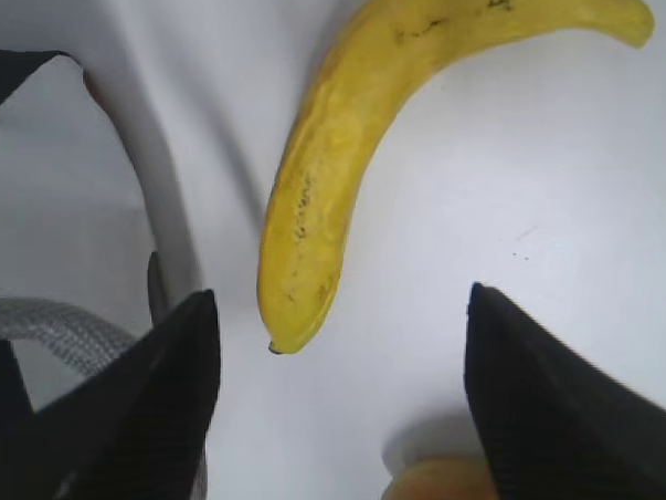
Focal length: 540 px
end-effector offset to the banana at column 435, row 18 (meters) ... 0.03 right / 0.06 up / 0.08 forward
